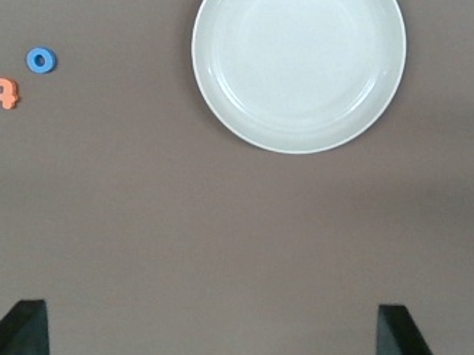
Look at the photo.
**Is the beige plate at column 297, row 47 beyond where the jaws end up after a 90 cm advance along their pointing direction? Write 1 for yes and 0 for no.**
0

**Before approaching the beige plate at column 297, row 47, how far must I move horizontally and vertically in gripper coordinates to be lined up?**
Go 5.6 cm right and 7.8 cm up.

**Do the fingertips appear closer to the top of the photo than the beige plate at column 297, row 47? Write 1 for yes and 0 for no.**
0.

